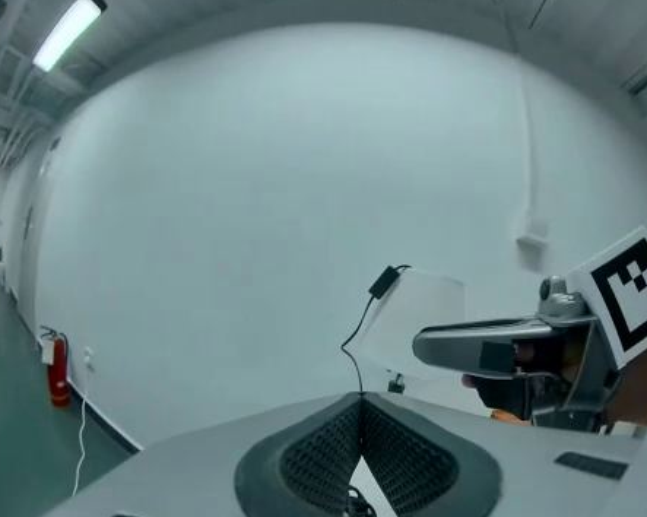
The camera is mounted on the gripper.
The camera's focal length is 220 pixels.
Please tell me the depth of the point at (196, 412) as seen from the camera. 63.4cm
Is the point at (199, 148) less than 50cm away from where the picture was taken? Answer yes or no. no
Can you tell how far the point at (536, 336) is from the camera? 9.1cm
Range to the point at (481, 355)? 11.0cm
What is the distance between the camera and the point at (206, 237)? 70.4cm
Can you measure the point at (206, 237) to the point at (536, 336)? 80.8cm
